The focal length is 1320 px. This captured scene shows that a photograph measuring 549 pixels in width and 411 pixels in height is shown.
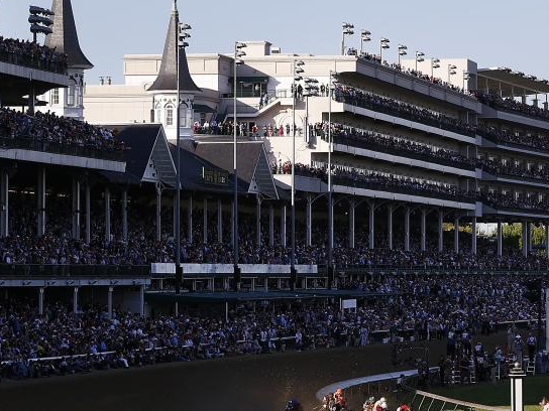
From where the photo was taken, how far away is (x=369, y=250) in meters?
73.4

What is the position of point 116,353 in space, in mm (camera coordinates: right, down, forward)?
(-5166, 4841, 43238)

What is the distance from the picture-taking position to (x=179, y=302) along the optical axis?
5335 cm

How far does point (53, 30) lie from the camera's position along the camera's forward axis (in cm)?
7950

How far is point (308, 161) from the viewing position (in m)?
78.2

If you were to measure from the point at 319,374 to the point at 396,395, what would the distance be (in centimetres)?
671

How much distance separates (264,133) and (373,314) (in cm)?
1997

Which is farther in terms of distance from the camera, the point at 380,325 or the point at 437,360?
the point at 380,325

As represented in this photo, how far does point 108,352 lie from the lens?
43187 millimetres

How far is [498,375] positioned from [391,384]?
211 inches

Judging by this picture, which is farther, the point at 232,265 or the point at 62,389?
the point at 232,265

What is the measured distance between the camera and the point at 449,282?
7500cm

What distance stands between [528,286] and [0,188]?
71.9ft

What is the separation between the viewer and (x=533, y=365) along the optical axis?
4513cm

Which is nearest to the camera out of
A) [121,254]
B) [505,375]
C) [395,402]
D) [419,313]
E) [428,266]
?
[395,402]

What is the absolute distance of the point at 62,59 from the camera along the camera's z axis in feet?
174

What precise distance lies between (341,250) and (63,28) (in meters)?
23.2

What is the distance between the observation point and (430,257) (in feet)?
260

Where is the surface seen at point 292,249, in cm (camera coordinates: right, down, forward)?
(82, 203, 6076)

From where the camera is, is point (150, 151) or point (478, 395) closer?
point (478, 395)

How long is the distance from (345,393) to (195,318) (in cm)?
1457

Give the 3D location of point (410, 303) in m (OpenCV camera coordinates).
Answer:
(6.99, 5.07, 67.59)

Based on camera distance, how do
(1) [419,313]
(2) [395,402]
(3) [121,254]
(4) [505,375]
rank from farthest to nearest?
(1) [419,313], (3) [121,254], (4) [505,375], (2) [395,402]
